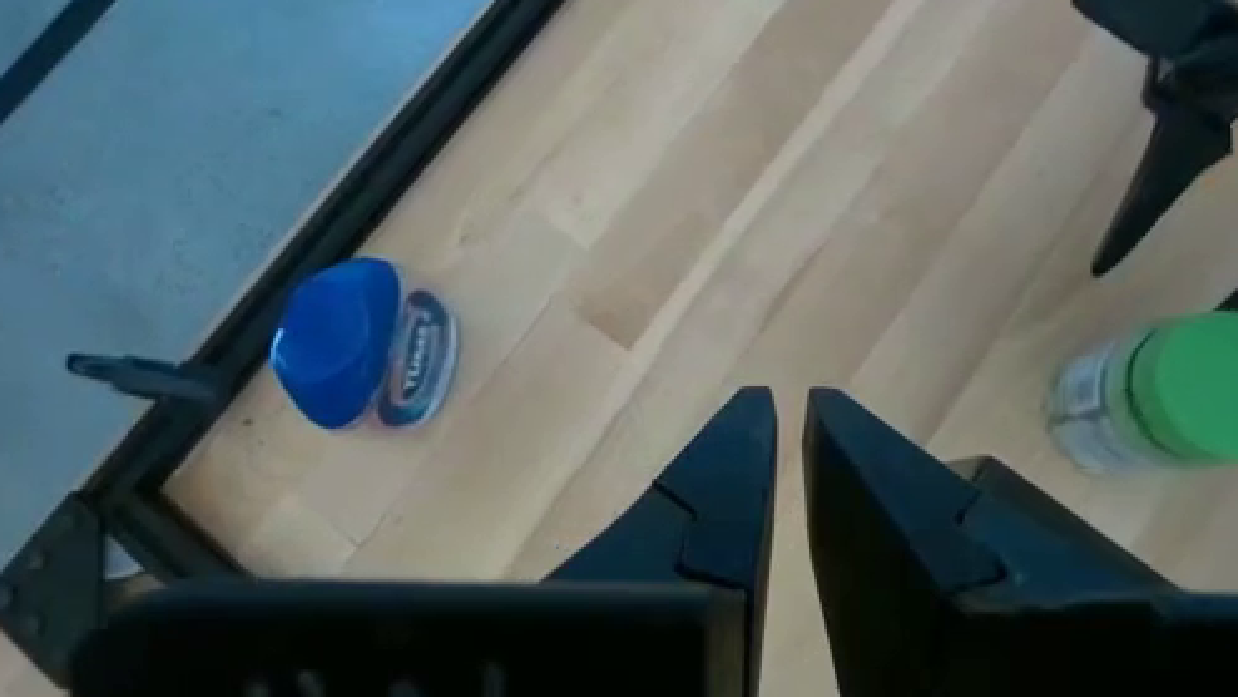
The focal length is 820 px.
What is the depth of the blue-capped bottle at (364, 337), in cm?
33.2
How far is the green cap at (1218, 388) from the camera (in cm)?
24.3
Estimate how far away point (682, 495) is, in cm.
7.3
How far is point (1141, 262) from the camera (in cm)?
34.7
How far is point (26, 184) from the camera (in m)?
1.375
